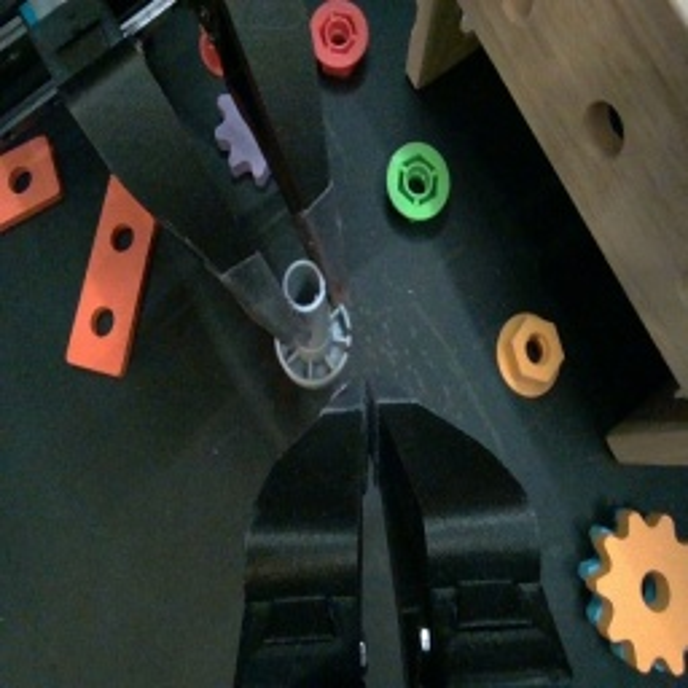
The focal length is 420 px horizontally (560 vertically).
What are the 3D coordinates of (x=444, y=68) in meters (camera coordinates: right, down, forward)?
(0.056, -0.117, 0.240)

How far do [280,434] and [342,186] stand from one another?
0.345 feet

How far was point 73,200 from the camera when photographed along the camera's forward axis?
0.230 metres

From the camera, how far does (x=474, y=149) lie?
0.777 feet

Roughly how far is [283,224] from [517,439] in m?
0.147

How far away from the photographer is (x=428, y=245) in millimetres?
227

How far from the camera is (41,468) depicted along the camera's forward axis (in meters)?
0.205

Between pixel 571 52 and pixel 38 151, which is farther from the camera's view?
pixel 38 151

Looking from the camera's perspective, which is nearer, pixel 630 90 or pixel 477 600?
pixel 477 600

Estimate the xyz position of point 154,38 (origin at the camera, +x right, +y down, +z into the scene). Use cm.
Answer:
(-11.4, -13.5, 24.8)

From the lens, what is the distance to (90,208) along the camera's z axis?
0.751 feet

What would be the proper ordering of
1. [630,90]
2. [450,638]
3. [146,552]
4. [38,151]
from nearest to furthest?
[450,638]
[630,90]
[146,552]
[38,151]

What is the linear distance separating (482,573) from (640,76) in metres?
0.125

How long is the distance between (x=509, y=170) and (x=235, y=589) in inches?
8.55

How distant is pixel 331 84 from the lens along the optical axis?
0.798 feet

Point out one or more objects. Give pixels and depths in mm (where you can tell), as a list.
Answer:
- table (159, 458): 207 mm
- grey nail (305, 302)

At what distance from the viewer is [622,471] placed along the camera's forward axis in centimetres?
20.8

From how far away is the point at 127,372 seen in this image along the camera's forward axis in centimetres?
21.4
